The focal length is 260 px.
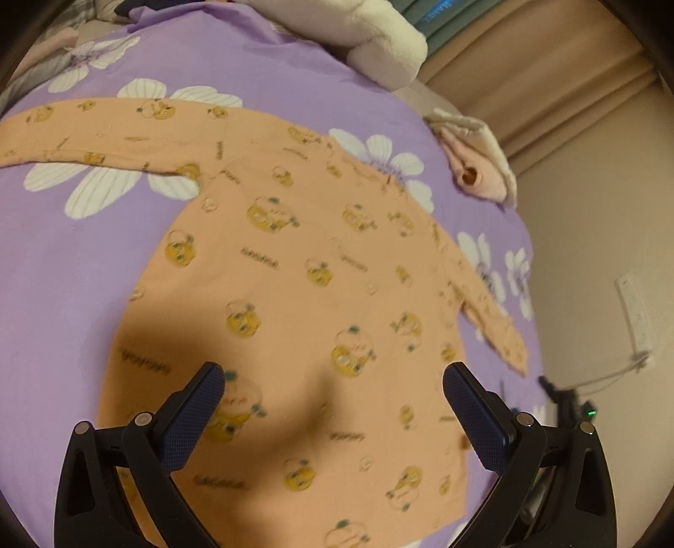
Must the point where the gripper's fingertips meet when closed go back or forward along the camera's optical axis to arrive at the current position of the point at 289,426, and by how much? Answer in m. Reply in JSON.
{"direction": "forward", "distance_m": 0.024}

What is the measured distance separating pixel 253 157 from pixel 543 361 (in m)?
1.237

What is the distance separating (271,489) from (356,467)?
70 millimetres

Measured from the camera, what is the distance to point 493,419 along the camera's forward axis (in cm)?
6.4

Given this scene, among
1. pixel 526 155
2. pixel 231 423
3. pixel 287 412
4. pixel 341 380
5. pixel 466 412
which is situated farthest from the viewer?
pixel 526 155

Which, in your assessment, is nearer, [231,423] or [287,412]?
[231,423]

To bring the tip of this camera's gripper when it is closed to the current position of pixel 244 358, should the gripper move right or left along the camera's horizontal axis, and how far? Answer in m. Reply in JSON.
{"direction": "left", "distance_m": 0.059}

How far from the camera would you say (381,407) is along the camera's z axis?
205mm

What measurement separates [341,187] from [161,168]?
0.203m

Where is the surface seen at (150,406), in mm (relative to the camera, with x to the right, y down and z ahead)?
(-106, 67, 109)

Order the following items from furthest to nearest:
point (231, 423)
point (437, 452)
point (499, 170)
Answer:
1. point (499, 170)
2. point (437, 452)
3. point (231, 423)

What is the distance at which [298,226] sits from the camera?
233 millimetres

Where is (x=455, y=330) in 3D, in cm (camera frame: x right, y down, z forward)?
(15.9, 5.6, 31.6)

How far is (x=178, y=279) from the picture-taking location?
148 mm

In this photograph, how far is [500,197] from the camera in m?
0.556

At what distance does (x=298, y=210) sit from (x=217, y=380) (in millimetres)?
184

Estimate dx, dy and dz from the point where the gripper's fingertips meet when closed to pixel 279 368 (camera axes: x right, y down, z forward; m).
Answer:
(-0.038, 0.020, 0.038)

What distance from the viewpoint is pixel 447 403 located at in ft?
0.849

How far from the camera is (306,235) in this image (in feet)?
0.768

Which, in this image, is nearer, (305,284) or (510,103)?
(305,284)

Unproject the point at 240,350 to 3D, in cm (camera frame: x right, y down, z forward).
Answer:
(-6.2, 4.0, 15.8)

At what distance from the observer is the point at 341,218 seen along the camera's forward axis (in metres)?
0.274

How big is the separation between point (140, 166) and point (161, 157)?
0.022m

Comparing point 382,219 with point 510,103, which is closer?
point 382,219

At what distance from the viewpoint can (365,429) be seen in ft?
0.611

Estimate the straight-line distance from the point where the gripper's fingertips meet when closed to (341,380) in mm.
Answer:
74

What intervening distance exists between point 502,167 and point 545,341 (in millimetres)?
826
